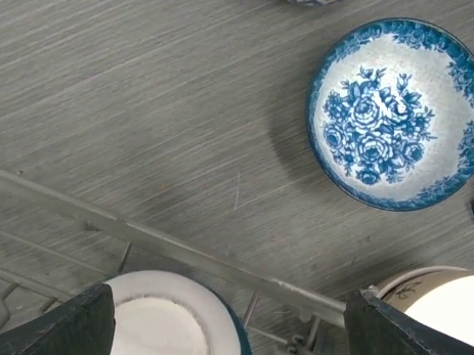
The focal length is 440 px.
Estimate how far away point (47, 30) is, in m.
0.310
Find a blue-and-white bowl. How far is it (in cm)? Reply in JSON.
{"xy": [400, 98], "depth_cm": 31.3}
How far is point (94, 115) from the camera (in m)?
0.314
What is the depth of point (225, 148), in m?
0.321
